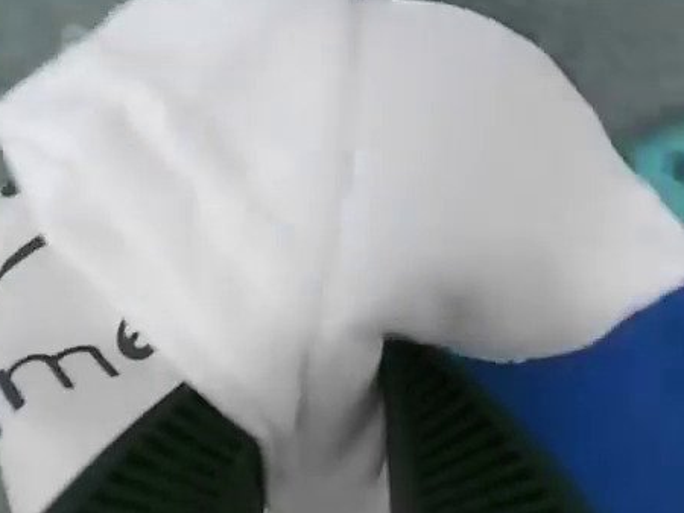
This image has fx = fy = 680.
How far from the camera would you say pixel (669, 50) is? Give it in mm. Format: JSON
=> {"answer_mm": 247}
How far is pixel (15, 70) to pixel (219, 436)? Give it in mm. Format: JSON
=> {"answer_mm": 179}
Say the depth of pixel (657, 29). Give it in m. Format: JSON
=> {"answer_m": 0.248}
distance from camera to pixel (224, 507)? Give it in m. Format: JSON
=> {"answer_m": 0.089}
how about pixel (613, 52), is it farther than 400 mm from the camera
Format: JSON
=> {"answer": false}
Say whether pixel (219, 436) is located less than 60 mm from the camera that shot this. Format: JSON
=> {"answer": false}
